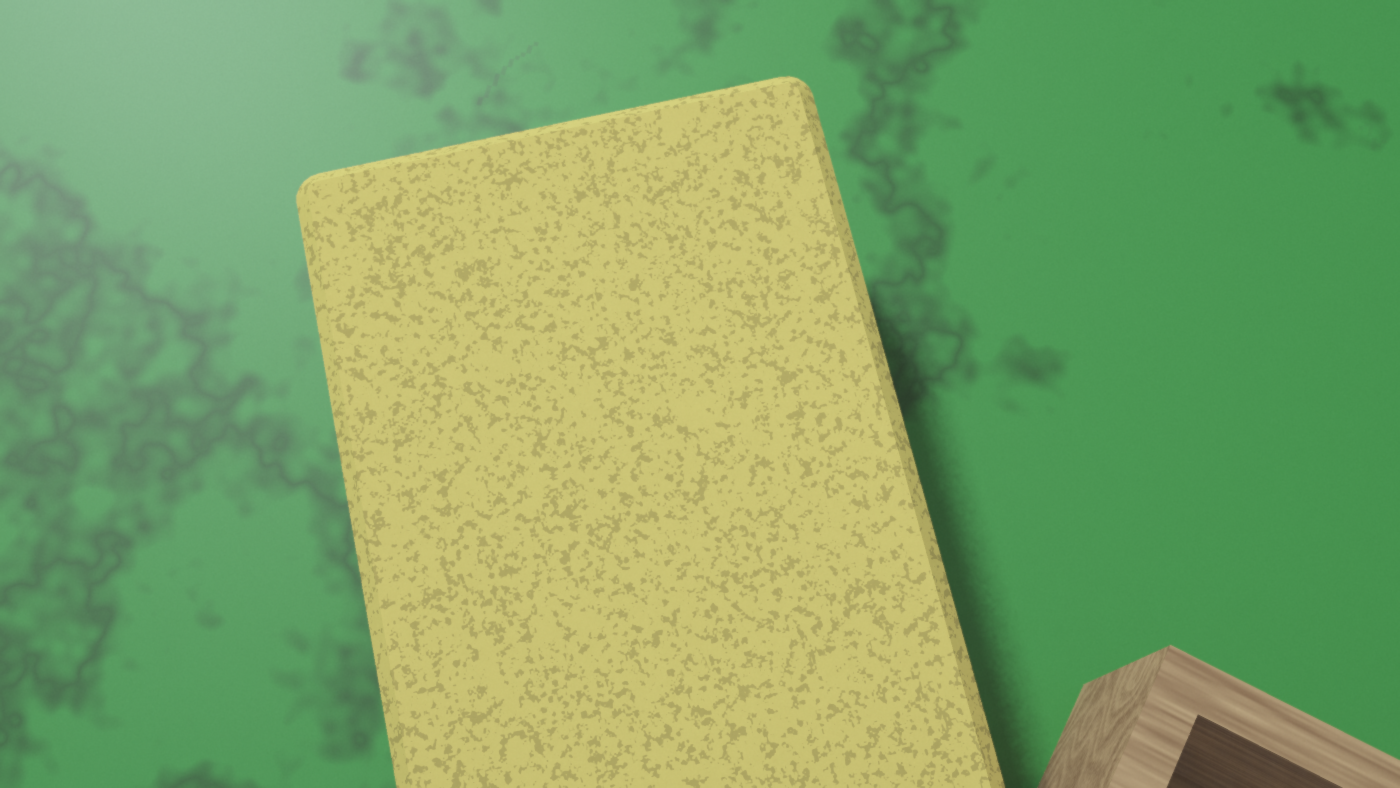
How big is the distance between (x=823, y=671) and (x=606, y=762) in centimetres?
2.8

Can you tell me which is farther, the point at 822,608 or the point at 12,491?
the point at 12,491

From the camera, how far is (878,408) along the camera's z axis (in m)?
0.197

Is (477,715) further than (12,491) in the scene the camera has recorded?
No

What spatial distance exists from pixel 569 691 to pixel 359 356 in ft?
0.164

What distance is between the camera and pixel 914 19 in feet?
0.842

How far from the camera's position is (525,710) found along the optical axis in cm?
18.7

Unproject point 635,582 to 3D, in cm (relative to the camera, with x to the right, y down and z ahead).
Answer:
(-0.8, 2.3, 19.1)

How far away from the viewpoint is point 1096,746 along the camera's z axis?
0.197m

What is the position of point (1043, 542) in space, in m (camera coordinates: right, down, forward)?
(0.051, 0.022, 0.232)

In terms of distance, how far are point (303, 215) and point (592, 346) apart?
43 millimetres

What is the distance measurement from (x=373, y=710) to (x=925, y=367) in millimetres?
96

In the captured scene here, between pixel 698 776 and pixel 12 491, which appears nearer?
pixel 698 776

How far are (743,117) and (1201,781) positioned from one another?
0.110 metres

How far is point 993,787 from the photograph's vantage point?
184 mm

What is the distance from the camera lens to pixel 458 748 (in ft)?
0.608

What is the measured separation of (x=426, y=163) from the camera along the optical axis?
0.678 feet

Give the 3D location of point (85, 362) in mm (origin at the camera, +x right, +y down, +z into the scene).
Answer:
(-94, -5, 240)

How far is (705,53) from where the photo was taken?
0.836 ft

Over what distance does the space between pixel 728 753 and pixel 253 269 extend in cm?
11.2

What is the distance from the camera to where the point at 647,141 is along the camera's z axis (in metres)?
0.208
